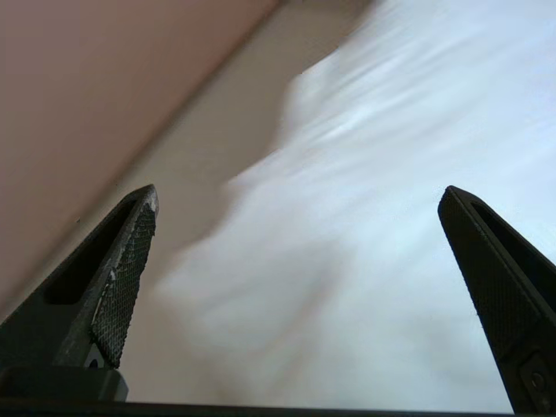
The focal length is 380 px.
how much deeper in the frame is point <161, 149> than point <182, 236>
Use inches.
10.5 inches
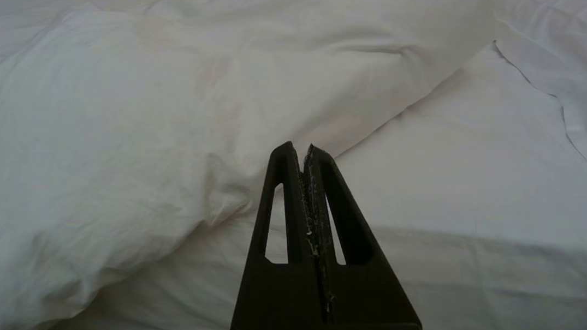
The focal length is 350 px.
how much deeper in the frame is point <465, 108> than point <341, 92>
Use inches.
4.7 inches
